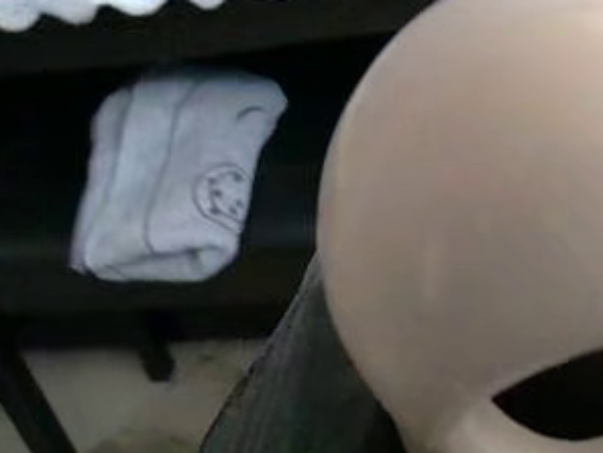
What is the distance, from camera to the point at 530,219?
0.178ft

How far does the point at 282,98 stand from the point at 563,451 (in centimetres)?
80.8

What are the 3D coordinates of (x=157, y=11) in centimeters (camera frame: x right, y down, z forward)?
(-11.9, -18.2, 72.9)

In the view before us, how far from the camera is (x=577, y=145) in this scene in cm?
5.3

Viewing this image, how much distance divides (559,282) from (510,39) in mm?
17

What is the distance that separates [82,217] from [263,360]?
0.731 metres

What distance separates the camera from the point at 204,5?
70.7cm

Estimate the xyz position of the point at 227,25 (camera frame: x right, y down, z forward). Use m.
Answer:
(-0.061, -0.170, 0.722)

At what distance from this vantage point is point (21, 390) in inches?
39.06

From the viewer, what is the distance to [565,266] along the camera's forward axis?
54mm

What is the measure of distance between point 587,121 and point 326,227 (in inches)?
0.81

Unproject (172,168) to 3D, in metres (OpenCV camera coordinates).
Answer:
(-0.113, -0.052, 0.779)

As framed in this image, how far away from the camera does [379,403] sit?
6.4 cm

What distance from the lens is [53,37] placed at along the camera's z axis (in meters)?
0.766

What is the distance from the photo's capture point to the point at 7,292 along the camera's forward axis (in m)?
0.889

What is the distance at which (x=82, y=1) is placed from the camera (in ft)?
2.403
